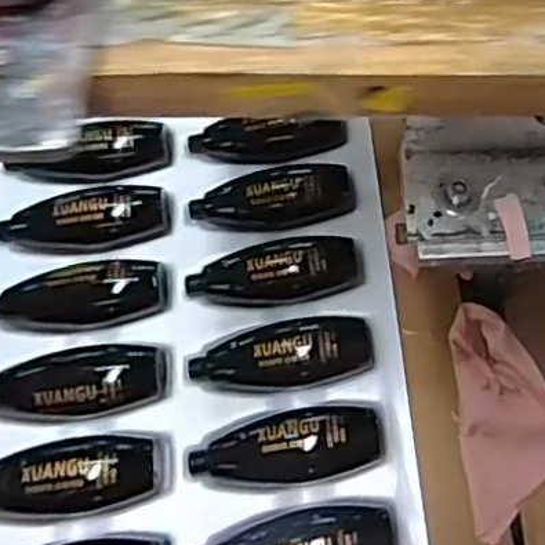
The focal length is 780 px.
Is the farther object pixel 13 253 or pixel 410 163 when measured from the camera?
pixel 13 253

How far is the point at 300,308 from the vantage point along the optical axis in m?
0.482

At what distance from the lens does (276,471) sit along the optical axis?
0.490 m

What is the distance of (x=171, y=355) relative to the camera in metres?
0.479

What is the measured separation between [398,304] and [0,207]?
0.857ft

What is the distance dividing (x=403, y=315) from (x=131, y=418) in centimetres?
16.7

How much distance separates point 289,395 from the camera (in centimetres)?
46.5

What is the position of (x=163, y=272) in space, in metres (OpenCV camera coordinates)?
(-0.064, -0.002, 0.497)

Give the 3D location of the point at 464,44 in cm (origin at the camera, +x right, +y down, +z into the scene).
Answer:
(5.1, -6.0, 19.6)

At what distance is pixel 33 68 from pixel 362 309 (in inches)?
11.99

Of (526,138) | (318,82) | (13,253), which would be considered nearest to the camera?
(318,82)

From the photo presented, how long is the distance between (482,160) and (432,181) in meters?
0.021

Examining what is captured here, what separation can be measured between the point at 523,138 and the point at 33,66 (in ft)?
0.548

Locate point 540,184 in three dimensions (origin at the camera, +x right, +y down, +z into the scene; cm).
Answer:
(9.8, -3.2, 27.2)

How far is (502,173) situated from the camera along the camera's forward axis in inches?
10.87

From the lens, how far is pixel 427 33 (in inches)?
7.80

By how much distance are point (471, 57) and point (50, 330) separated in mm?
366

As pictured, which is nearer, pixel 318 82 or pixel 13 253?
pixel 318 82

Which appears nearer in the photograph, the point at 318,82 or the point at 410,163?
the point at 318,82

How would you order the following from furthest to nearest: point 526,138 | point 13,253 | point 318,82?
point 13,253, point 526,138, point 318,82

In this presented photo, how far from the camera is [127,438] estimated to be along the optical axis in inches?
18.71

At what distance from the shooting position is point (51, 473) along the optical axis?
0.448 meters

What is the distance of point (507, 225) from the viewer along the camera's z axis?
0.268 m
